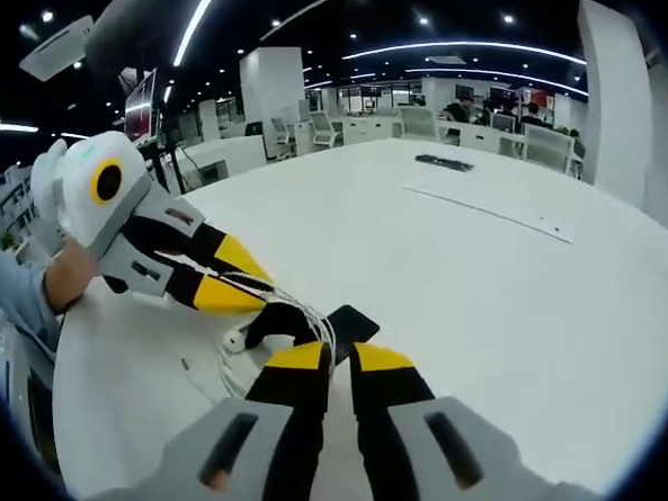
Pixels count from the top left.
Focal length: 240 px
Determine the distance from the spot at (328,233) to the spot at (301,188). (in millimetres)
~222 millimetres
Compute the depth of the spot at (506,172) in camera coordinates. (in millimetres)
~564 millimetres
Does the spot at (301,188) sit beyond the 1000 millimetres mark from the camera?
Nope
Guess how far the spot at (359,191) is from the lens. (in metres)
~0.464 metres
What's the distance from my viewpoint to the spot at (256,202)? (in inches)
~18.6 inches
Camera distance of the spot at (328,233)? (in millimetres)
~331 millimetres
